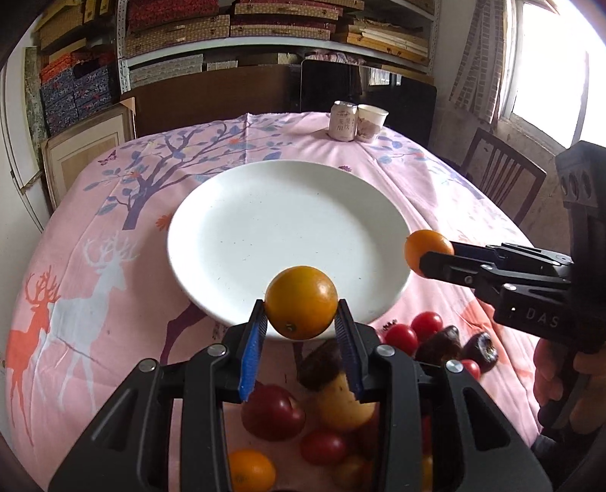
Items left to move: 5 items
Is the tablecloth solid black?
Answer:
No, the tablecloth is pink with a printed pattern.
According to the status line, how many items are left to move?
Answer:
There are 5 items left to move.
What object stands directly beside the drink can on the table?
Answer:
A light-coloured cup
Say how far the drink can seen at (343, 121) is from the small orange seen at (300, 299). (in centimeters)
Answer:
49.0 cm
please estimate depth for the small orange seen at (300, 299)
(in centimeters)
Answer:
10.4 cm
Depth estimate for the white plate seen at (235, 227), please. (in centimeters)
Answer:
26.1 cm
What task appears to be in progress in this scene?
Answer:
Grippers appear to be picking up fruit, probably to place it on the plate.
